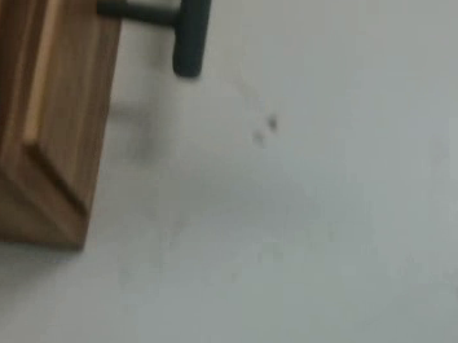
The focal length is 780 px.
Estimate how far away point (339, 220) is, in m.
0.445
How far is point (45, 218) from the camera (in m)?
0.387
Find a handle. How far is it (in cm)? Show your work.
Pixel: (189, 21)
Edges: (97, 11), (207, 26)
Size in the image = √((207 - 97)² + (26 - 11)²) = 111 px
Real size ≈ 5.6 cm
Depth = focal length × real size / size in the image = 780 × 5.6 / 111 = 39.4 cm
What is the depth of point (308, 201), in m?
0.447
